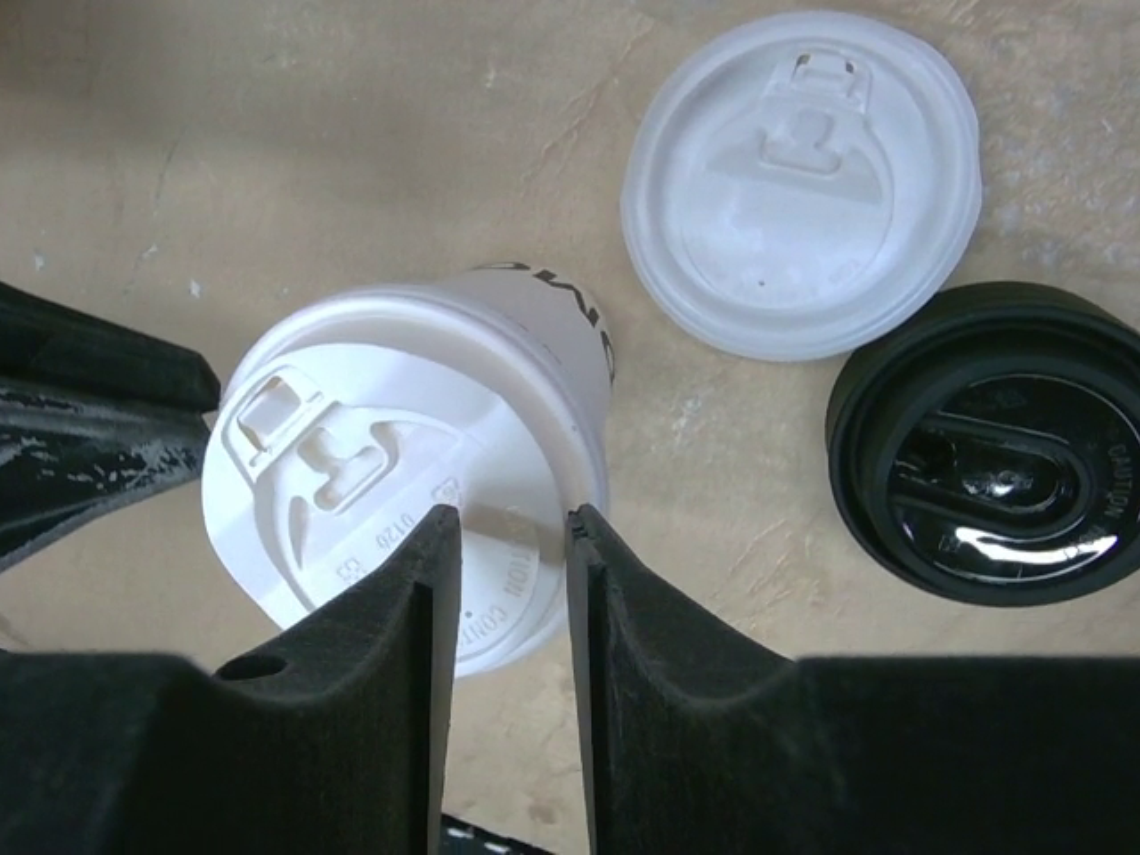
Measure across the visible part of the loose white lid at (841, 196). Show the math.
True size ~ 9.3 cm
Edge pixels: (634, 141), (971, 232)
Size in pixels = sqrt((971 - 634)**2 + (232 - 141)**2) = 349 px
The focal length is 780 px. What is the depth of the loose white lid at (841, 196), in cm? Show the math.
Depth = focal length * true size / size in pixels = 780 * 9.3 / 349 = 20.8 cm
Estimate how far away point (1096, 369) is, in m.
0.184
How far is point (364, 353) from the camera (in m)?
0.143
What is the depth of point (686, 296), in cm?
23.5
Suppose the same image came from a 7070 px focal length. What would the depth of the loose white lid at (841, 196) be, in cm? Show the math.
Depth = focal length * true size / size in pixels = 7070 * 9.3 / 349 = 188.4 cm
